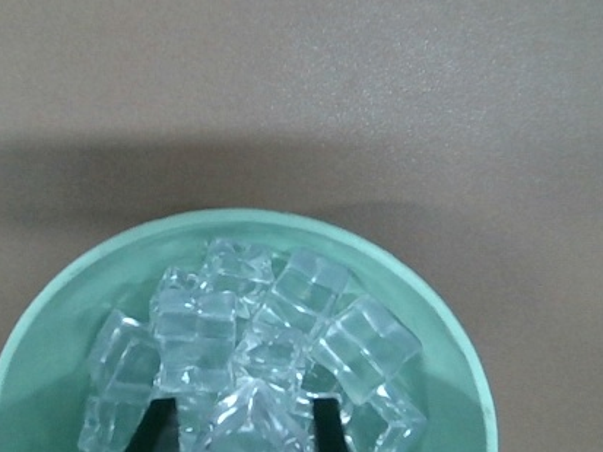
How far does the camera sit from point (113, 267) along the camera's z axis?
0.163 metres

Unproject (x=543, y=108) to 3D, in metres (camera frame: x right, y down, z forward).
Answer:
(0.080, -0.039, 0.189)

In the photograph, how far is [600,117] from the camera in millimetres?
190

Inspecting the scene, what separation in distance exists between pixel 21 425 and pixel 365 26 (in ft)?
0.526

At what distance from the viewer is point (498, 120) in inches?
7.47

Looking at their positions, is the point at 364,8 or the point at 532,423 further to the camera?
the point at 532,423

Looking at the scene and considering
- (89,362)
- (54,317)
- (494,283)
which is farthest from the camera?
(494,283)

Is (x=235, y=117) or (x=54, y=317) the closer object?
(x=54, y=317)

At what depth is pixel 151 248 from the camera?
0.166 metres

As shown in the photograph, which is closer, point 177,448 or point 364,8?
point 177,448

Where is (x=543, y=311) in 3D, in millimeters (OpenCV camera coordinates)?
(85, 30, 201)

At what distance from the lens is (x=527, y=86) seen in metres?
0.188

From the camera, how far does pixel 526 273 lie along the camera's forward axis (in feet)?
0.653

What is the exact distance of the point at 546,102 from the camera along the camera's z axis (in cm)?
18.9

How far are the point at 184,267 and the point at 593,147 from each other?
14.1cm

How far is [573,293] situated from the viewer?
20.1cm

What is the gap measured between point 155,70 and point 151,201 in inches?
1.73

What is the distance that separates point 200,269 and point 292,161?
47 millimetres

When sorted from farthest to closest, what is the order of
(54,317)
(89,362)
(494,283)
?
1. (494,283)
2. (89,362)
3. (54,317)

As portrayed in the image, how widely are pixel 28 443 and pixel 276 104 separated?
0.129 meters

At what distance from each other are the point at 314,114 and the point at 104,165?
73mm

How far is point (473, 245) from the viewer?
0.646 feet

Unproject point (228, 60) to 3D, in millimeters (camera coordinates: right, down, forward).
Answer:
(-24, -54, 184)
